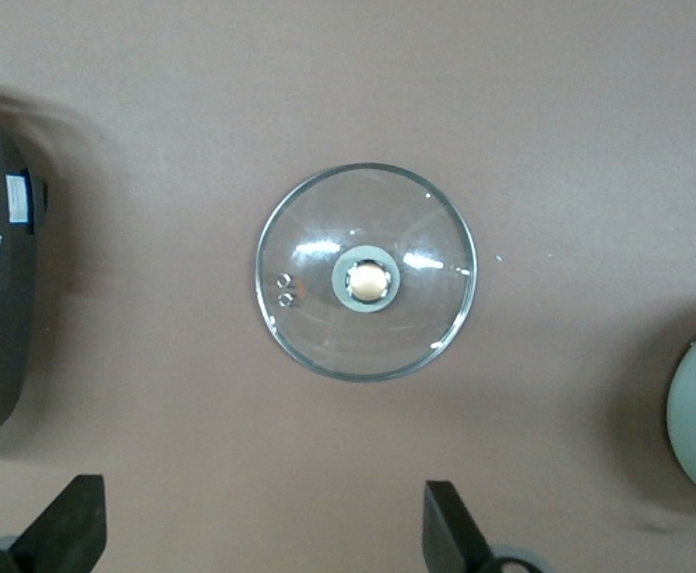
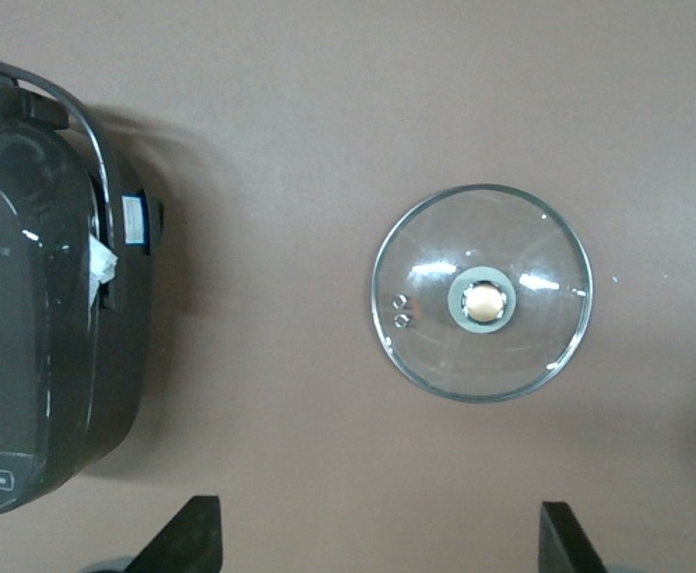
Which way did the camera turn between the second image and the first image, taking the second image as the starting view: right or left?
right
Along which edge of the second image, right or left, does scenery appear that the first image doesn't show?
left
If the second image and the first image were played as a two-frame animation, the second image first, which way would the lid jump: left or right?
left
